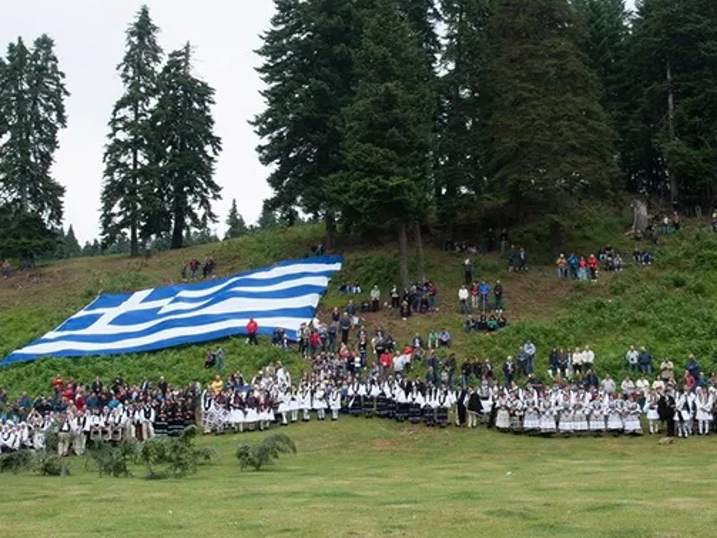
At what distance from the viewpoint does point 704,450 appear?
1013 inches

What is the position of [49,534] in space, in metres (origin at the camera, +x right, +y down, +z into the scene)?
(-4.21, 3.61, 12.95)

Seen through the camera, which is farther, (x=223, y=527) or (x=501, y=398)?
(x=501, y=398)

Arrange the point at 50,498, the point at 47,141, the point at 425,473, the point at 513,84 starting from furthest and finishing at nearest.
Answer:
the point at 47,141, the point at 513,84, the point at 425,473, the point at 50,498

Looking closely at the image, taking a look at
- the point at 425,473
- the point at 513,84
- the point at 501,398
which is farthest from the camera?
the point at 513,84

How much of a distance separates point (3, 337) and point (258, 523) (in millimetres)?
39327

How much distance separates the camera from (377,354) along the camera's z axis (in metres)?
37.8

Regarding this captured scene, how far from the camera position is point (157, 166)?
206 ft

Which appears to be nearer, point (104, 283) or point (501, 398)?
point (501, 398)

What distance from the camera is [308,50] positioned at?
179 ft

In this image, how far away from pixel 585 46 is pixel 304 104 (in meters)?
19.8

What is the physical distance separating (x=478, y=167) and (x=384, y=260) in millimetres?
7302

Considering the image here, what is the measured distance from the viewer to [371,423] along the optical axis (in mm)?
31598

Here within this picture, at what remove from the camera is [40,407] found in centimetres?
3626

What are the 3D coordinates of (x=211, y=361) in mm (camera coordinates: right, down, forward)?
(-6283, 3971, 40657)

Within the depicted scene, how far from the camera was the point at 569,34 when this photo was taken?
2006 inches

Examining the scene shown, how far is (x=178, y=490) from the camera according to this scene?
712 inches

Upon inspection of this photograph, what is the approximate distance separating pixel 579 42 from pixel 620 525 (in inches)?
1693

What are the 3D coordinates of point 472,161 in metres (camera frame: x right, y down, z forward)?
(6.19, -5.80, 51.33)

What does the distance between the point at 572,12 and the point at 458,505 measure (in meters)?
41.1

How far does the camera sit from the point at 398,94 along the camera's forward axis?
151 feet

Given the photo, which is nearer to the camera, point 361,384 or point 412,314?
point 361,384

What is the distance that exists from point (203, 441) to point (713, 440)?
51.3 feet
